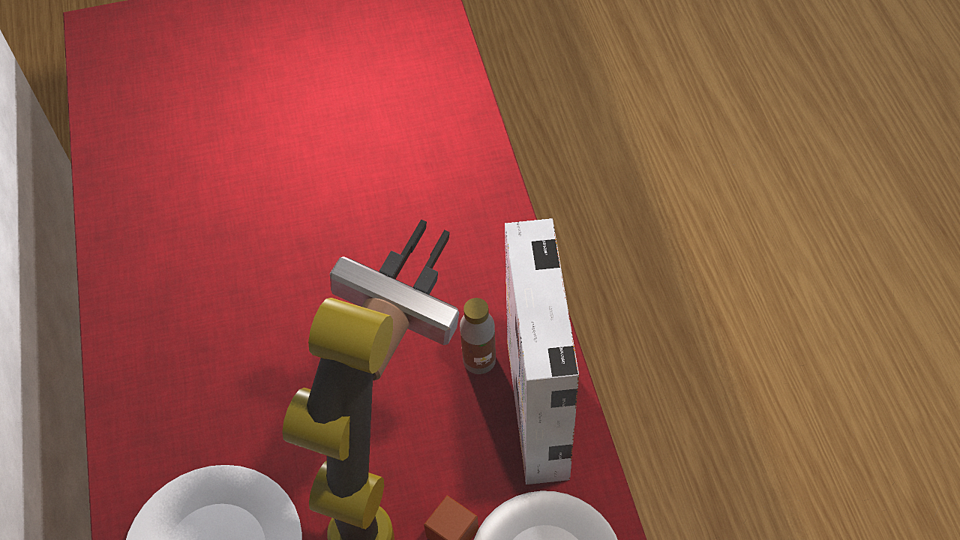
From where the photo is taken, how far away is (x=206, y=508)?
1.359 metres

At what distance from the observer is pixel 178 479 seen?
4.485 ft

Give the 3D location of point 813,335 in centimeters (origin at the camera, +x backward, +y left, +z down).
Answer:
(-238.5, -71.0, 14.0)

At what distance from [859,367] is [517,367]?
4.263 feet

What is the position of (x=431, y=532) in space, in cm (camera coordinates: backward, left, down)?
(-130.0, 5.6, 30.4)

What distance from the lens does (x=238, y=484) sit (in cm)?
136.6

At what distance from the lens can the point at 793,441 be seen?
225.1 cm

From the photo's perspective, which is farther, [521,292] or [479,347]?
[479,347]

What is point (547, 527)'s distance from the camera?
4.369 feet

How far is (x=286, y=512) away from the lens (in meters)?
1.342

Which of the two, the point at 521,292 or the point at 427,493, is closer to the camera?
the point at 521,292

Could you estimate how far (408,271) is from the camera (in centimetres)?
154.5

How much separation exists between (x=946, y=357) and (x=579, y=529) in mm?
1340

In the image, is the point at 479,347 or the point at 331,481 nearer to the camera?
the point at 331,481

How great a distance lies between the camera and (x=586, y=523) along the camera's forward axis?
1.325 metres

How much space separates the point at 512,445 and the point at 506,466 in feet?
0.092

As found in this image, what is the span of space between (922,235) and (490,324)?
4.955 ft

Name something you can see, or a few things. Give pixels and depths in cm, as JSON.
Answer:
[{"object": "cube", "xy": [451, 522], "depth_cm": 129.7}, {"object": "box", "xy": [540, 350], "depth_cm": 116.0}]
